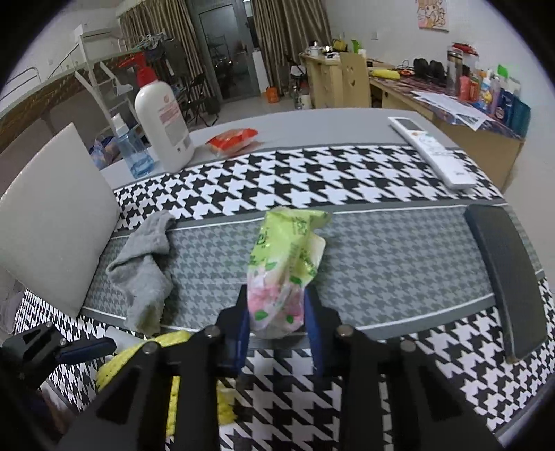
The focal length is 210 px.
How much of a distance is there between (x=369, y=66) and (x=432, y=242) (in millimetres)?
1297

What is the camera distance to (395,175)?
211 millimetres

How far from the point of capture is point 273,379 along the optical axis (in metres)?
0.111

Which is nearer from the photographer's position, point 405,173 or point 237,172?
point 405,173

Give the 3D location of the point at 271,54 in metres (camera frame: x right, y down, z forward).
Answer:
(-0.110, -2.837, 2.417)

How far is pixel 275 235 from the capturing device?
0.381ft

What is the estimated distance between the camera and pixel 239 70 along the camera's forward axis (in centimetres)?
278.4

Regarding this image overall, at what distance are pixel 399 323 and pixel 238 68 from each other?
4.018 metres

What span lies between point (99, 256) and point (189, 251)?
152 mm

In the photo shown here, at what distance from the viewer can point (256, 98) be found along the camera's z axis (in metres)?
3.106

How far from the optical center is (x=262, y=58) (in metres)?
2.539

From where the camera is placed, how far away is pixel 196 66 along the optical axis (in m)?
2.488

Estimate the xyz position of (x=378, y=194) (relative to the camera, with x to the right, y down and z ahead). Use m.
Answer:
(0.102, -0.043, 0.196)

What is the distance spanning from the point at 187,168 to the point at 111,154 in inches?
68.26

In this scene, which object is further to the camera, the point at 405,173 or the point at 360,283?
the point at 405,173

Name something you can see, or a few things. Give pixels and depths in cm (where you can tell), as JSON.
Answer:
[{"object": "white remote", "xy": [432, 151], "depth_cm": 20.4}, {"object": "red snack pack", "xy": [232, 139], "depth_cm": 27.2}, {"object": "houndstooth cloth", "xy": [364, 180], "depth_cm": 21.1}, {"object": "black case", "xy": [503, 278]}, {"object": "white foam slab", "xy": [52, 215]}, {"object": "white pump bottle", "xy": [163, 121], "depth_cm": 23.2}]

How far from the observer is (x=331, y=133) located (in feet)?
0.947

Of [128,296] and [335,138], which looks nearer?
[128,296]
